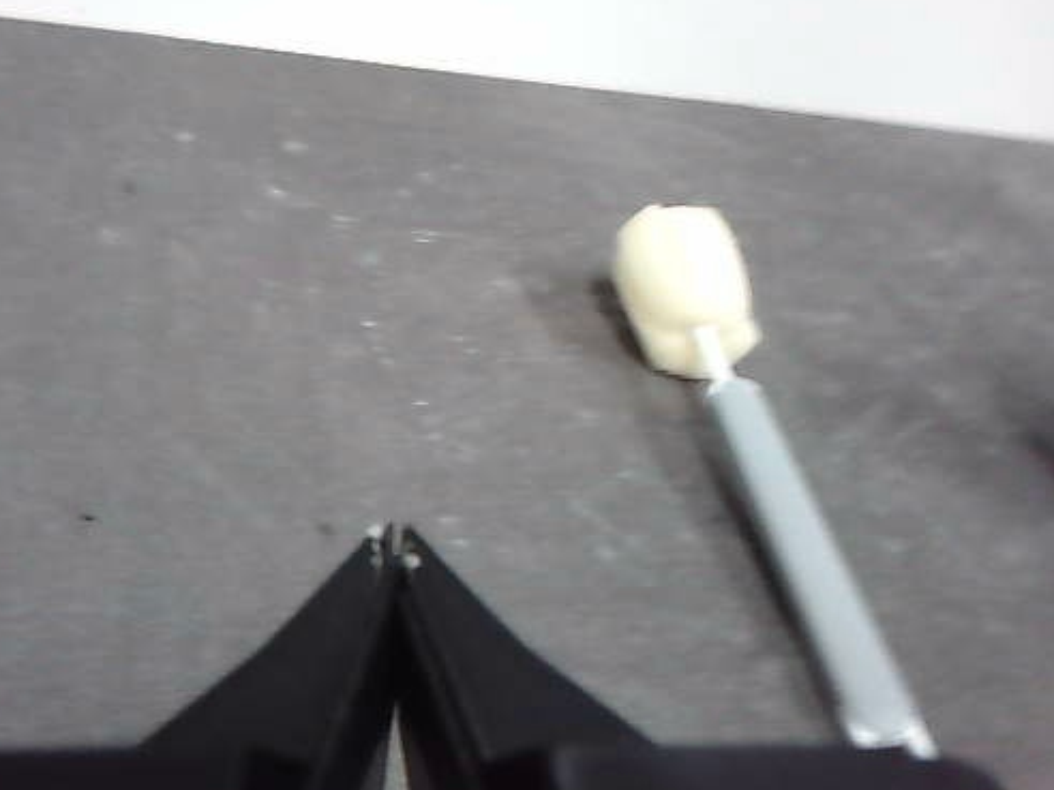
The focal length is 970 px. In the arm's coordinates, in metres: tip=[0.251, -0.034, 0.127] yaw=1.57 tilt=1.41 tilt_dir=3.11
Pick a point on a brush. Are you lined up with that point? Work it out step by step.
Brush: at (774, 493)
Spot straight below the gripper: below the picture
Offset right in the picture ≈ 0.150 m
Offset up in the picture ≈ 0.166 m
Picture right, in the arm's axes = (cos(yaw), sin(yaw)) = (cos(1.57), sin(1.57)) = (0.001, 1.000)
Picture up, in the arm's axes = (-sin(yaw), cos(yaw)) = (-1.000, 0.001)
Move = offset right × picture right + offset up × picture up = 0.150 × (0.001, 1.000) + 0.166 × (-1.000, 0.001) = (-0.166, 0.150) m
New position = tip + move = (0.251, -0.034) + (-0.166, 0.150) = (0.085, 0.116) m
Distance to move = √((-0.166)² + 0.150²) = 0.224 m
Lined up (within 0.02 m)? 0.224 ≥ 0.02, so no
